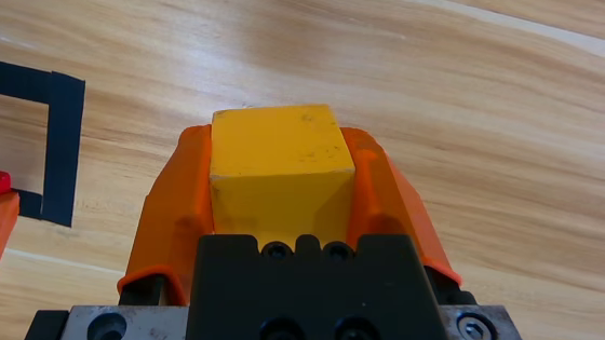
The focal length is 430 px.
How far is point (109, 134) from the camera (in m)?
0.252
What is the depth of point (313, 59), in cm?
23.4
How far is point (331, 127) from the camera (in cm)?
12.8
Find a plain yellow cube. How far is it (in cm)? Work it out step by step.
Location: (282, 163)
Opposite edges: (211, 180), (354, 172)
Size in pixels = sqrt((354 - 211)^2 + (180 - 172)^2) = 143 px
Real size ≈ 3.9 cm
Depth = focal length * real size / size in pixels = 430 * 3.9 / 143 = 11.7 cm
